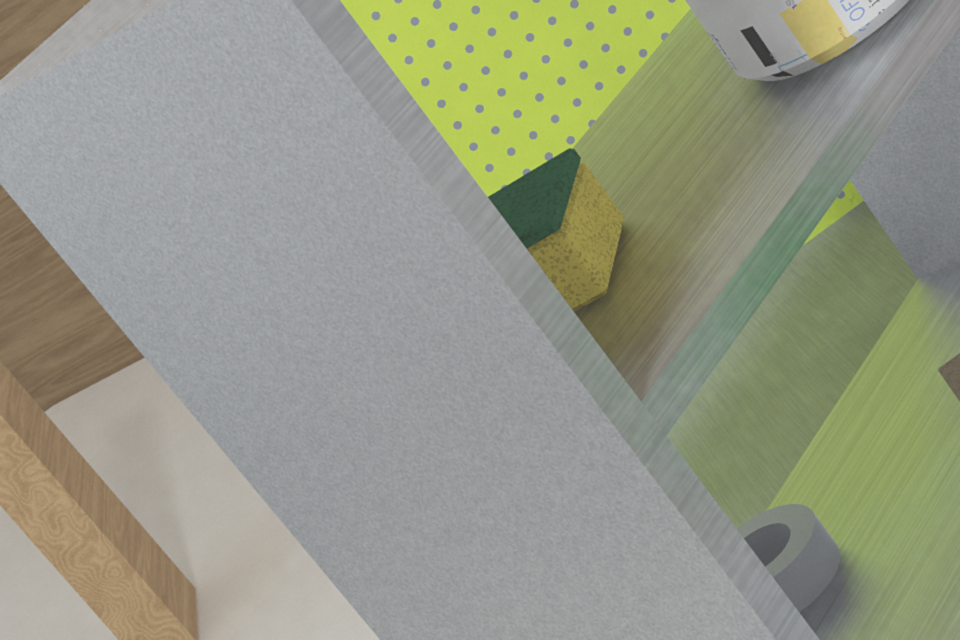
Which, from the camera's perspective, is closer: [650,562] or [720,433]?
[650,562]

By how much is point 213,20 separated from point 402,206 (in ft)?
0.250

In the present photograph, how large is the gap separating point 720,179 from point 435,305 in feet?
0.522

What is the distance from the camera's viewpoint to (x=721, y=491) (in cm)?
104.9

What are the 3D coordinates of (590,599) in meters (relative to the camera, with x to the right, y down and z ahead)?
(0.036, 0.092, 0.739)

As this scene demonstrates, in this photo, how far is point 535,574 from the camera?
0.747m

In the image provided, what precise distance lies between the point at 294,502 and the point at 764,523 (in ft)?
0.721

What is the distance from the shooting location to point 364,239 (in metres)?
0.677

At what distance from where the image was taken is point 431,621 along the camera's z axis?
2.640 feet

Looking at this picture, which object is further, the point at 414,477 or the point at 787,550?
the point at 787,550

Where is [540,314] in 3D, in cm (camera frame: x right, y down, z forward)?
(1.8, -0.2, 66.0)

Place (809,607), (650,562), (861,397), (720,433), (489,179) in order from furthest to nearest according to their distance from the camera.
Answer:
(489,179) → (720,433) → (861,397) → (809,607) → (650,562)

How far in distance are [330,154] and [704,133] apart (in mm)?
230

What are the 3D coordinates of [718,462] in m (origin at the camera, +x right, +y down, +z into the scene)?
(0.114, 0.068, 1.076)

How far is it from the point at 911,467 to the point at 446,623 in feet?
0.762

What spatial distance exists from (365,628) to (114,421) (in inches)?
69.58

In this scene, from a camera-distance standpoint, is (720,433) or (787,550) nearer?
(787,550)

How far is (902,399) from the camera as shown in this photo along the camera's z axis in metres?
0.979

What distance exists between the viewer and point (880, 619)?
2.780 feet

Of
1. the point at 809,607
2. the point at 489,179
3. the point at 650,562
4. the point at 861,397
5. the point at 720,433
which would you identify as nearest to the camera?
the point at 650,562

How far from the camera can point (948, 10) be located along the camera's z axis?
812 mm

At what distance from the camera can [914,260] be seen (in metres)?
1.062

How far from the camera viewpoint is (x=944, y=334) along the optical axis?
1005mm
